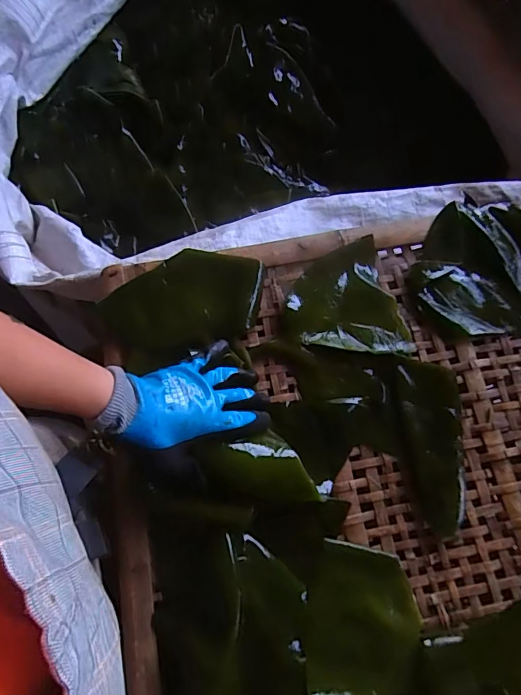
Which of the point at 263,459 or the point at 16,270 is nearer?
the point at 263,459

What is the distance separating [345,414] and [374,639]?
21.7 centimetres

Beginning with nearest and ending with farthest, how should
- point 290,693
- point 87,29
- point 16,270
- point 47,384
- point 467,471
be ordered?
point 47,384 < point 290,693 < point 467,471 < point 16,270 < point 87,29

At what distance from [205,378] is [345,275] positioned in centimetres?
23.1

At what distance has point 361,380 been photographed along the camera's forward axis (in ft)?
1.86

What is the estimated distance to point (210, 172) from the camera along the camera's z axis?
101.3cm

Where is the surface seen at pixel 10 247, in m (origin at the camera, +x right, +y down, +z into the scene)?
(-0.377, -0.152, 0.660)

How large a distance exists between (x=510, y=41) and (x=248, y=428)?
91.5cm

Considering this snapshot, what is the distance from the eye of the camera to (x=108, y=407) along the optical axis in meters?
0.41

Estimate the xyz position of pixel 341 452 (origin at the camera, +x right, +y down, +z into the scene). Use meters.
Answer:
(0.090, 0.115, 0.551)

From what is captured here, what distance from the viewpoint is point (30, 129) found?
92.3 cm

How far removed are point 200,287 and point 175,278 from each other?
35 mm

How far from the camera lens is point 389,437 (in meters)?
0.56

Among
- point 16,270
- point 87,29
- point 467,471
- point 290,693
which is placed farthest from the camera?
point 87,29

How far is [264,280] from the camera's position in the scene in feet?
1.94

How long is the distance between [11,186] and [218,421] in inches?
26.22

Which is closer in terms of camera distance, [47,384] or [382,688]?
[47,384]

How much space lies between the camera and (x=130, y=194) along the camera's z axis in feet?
3.05

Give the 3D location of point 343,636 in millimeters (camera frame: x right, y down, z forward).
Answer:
(81, 285, 515)

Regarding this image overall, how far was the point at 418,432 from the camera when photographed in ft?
1.80

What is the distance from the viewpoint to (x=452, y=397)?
1.781ft

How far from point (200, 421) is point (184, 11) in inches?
40.90

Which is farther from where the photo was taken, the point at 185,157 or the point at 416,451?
the point at 185,157
